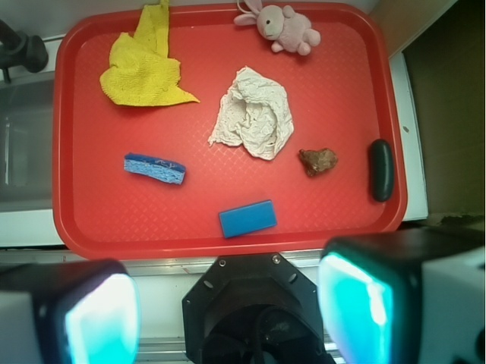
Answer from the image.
Is it untrue that the pink plush bunny is not right of the blue sponge?
yes

Would a person facing the camera need to reach to their left to get the blue sponge?
no

